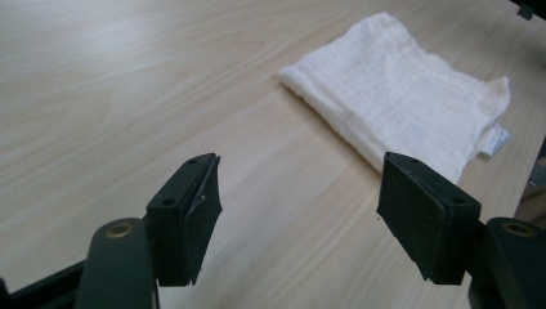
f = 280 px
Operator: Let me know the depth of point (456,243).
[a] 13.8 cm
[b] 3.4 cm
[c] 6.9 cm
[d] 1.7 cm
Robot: [c]
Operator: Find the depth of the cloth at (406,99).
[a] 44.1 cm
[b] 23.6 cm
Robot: [b]
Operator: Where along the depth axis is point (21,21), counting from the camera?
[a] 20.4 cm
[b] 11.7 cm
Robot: [a]
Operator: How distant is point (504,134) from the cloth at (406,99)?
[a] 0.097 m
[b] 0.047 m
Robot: [a]
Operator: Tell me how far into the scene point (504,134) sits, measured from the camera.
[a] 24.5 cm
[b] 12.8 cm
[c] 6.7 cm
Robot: [a]
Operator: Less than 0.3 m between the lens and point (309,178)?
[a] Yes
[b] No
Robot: [a]
